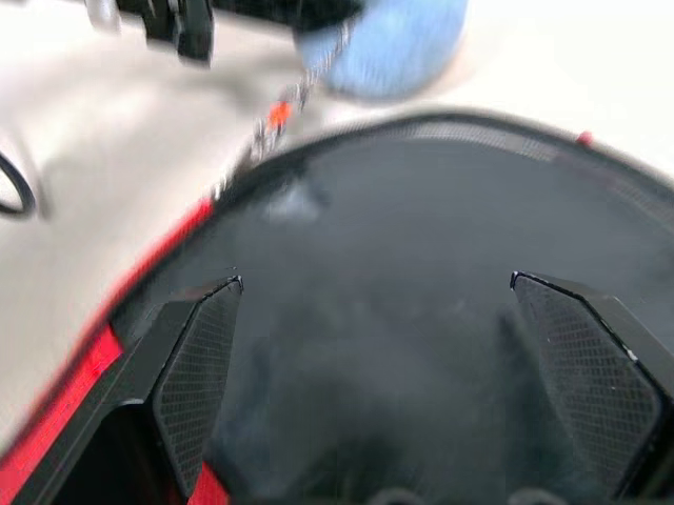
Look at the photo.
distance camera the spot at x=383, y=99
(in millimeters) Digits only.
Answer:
201
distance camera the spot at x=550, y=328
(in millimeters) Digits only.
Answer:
88
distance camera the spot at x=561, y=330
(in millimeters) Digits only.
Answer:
83
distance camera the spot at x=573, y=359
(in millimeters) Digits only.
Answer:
79
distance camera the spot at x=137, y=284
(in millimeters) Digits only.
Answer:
146
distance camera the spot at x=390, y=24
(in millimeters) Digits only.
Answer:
181
